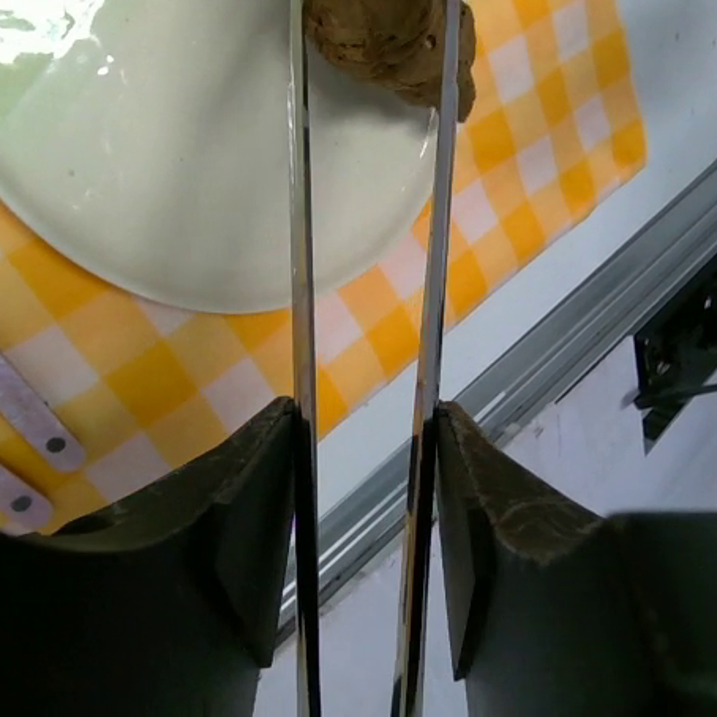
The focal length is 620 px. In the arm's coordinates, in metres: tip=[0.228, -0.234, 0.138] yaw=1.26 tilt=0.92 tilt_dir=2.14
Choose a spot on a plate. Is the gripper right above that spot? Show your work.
Plate: at (111, 92)
Spot straight below the gripper: (183, 336)
Gap right in the image ≈ -0.020 m
Gap up in the image ≈ 0.085 m
Image right, in the arm's axes = (cos(yaw), sin(yaw)) = (cos(1.26), sin(1.26)) = (0.306, 0.952)
Image up, in the arm's axes = (-sin(yaw), cos(yaw)) = (-0.952, 0.306)
Move = gap right * image right + gap up * image up = -0.020 * (0.306, 0.952) + 0.085 * (-0.952, 0.306) = (-0.087, 0.007) m
Goal = tip + move = (0.228, -0.234) + (-0.087, 0.007) = (0.141, -0.227) m
Distance to move = sqrt((-0.087)^2 + 0.007^2) = 0.087 m
Lined up (within 0.02 m)? 0.087 >= 0.02, so no
